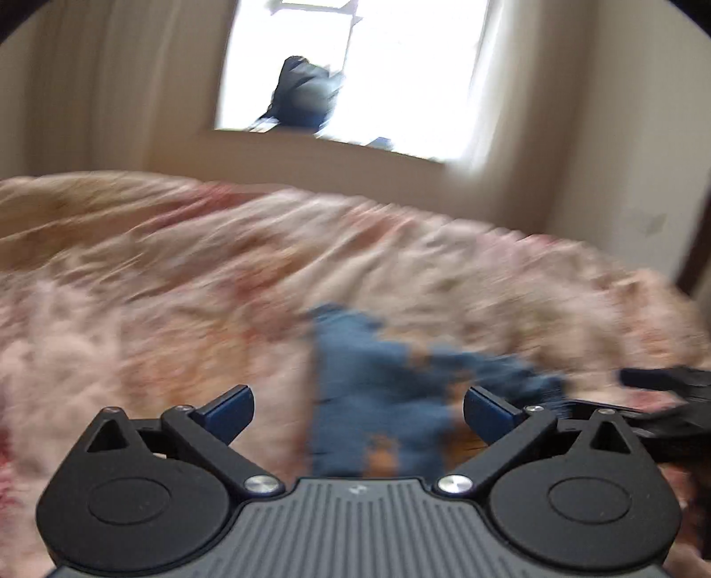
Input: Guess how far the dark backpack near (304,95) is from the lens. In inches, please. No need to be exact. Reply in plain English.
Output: Measured from the camera, the dark backpack near (304,95) is 54 inches away.
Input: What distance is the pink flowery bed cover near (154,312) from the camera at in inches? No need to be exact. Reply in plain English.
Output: In this image, the depth of the pink flowery bed cover near (154,312) is roughly 10 inches.
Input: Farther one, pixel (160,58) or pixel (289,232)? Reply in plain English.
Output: From the camera's viewpoint, the farther of pixel (160,58) and pixel (289,232) is pixel (160,58).
